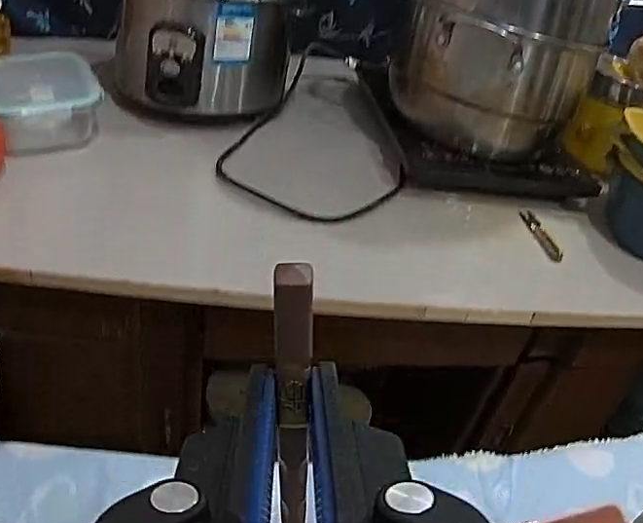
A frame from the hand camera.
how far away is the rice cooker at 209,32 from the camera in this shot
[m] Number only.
0.667
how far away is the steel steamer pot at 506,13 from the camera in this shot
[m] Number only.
0.600
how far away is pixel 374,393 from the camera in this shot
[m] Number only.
1.082
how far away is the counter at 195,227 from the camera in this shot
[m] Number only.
0.582
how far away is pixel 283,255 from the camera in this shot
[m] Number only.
0.571
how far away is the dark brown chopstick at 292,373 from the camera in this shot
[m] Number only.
0.112
